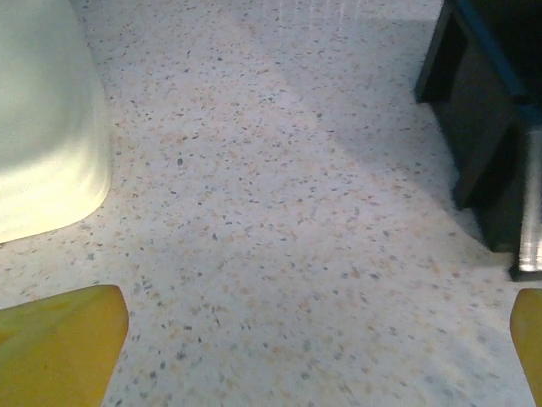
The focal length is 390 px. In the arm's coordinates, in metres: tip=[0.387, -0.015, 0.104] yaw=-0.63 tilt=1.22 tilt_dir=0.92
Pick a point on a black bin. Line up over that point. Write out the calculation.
Black bin: at (537, 187)
Going straight down, the gripper lands at: (302, 394)
Gap right in the image: about 0.091 m
Gap up in the image: about 0.062 m
Image right, in the arm's axes = (cos(yaw), sin(yaw)) = (cos(-0.63), sin(-0.63)) = (0.808, -0.589)
Image up, in the arm's axes = (-sin(yaw), cos(yaw)) = (0.589, 0.808)
Move = gap right * image right + gap up * image up = 0.091 * (0.808, -0.589) + 0.062 * (0.589, 0.808) = (0.110, -0.004) m
Target = tip + move = (0.387, -0.015) + (0.110, -0.004) = (0.497, -0.019) m
Distance to move = sqrt(0.110^2 + (-0.004)^2) = 0.110 m
Lined up to begin with (within 0.02 m)? 0.110 >= 0.02, so no
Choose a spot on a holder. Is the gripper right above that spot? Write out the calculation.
Holder: at (37, 127)
Going straight down, the gripper lands at: (302, 394)
Gap right in the image: about -0.114 m
Gap up in the image: about 0.079 m
Image right, in the arm's axes = (cos(yaw), sin(yaw)) = (cos(-0.63), sin(-0.63)) = (0.808, -0.589)
Image up, in the arm's axes = (-sin(yaw), cos(yaw)) = (0.589, 0.808)
Move = gap right * image right + gap up * image up = -0.114 * (0.808, -0.589) + 0.079 * (0.589, 0.808) = (-0.046, 0.131) m
Target = tip + move = (0.387, -0.015) + (-0.046, 0.131) = (0.341, 0.116) m
Distance to move = sqrt((-0.046)^2 + 0.131^2) = 0.139 m
Lined up (within 0.02 m)? 0.139 >= 0.02, so no
